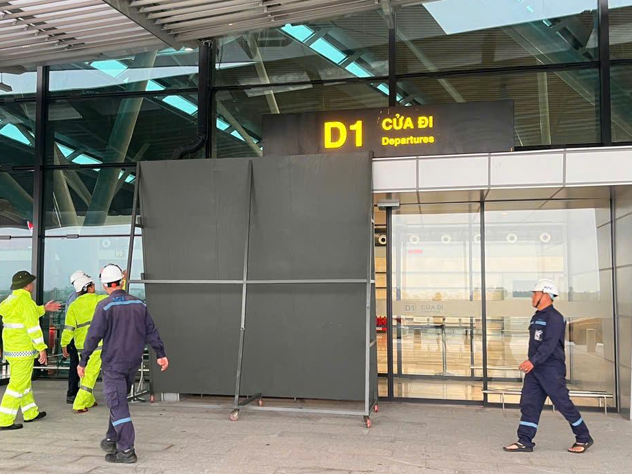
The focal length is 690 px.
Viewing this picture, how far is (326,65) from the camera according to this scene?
12062mm

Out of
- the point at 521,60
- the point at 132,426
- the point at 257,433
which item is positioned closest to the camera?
the point at 132,426

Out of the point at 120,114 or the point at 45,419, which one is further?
the point at 120,114

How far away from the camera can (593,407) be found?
9.70 m

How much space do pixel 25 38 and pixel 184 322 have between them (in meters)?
4.95

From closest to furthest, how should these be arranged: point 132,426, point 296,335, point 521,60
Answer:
point 132,426 < point 296,335 < point 521,60

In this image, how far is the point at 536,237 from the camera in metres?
10.1

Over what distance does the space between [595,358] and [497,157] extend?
3.20 m

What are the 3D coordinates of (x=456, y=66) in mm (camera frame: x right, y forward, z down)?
(2325, 11666, -2835)

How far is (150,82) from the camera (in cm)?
1258

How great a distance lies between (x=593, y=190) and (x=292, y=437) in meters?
5.23

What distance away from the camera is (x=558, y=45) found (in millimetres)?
11483

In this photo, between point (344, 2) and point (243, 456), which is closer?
point (243, 456)

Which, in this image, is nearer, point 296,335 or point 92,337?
point 92,337

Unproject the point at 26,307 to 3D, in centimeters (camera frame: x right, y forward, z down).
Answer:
(-349, 816, 84)

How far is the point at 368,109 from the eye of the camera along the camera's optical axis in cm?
963

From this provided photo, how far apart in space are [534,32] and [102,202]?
800cm

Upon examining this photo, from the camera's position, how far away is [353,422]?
8.64m

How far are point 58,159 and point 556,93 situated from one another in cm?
880

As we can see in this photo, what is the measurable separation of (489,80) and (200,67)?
499cm

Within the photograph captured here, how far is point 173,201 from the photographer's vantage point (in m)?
9.82

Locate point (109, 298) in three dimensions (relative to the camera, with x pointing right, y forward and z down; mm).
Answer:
(-2084, 6859, 616)

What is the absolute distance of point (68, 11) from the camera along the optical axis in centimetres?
945
